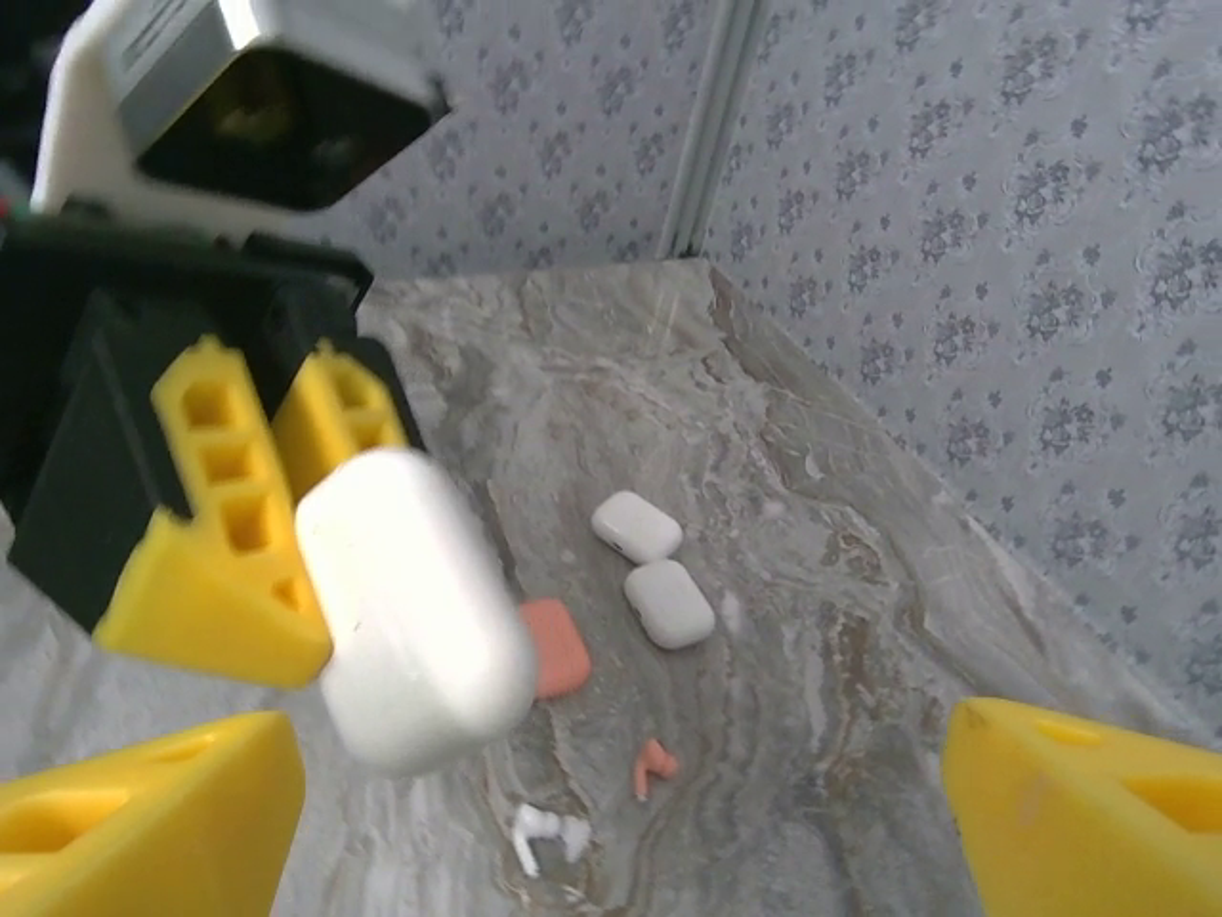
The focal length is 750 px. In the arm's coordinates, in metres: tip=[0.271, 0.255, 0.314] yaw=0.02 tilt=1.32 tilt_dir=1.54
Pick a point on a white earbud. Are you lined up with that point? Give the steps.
White earbud: pixel (539, 833)
Spot straight below the gripper: below the picture
Gap right in the picture ≈ 0.020 m
Gap up in the picture ≈ 0.112 m
Picture right, in the arm's axes = (cos(yaw), sin(yaw)) = (cos(0.02), sin(0.02)) = (1.000, 0.020)
Picture up, in the arm's axes = (-sin(yaw), cos(yaw)) = (-0.020, 1.000)
Move = gap right * picture right + gap up * picture up = 0.020 * (1.000, 0.020) + 0.112 * (-0.020, 1.000) = (0.018, 0.112) m
New position = tip + move = (0.271, 0.255) + (0.018, 0.112) = (0.289, 0.367) m
Distance to move = sqrt(0.018^2 + 0.112^2) = 0.113 m
Lined up (within 0.02 m)? 0.113 >= 0.02, so no
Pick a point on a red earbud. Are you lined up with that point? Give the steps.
Red earbud: pixel (655, 761)
Spot straight below the gripper: below the picture
Gap right in the picture ≈ 0.078 m
Gap up in the picture ≈ 0.151 m
Picture right, in the arm's axes = (cos(yaw), sin(yaw)) = (cos(0.02), sin(0.02)) = (1.000, 0.020)
Picture up, in the arm's axes = (-sin(yaw), cos(yaw)) = (-0.020, 1.000)
Move = gap right * picture right + gap up * picture up = 0.078 * (1.000, 0.020) + 0.151 * (-0.020, 1.000) = (0.075, 0.153) m
New position = tip + move = (0.271, 0.255) + (0.075, 0.153) = (0.346, 0.408) m
Distance to move = sqrt(0.075^2 + 0.153^2) = 0.170 m
Lined up (within 0.02 m)? 0.170 >= 0.02, so no
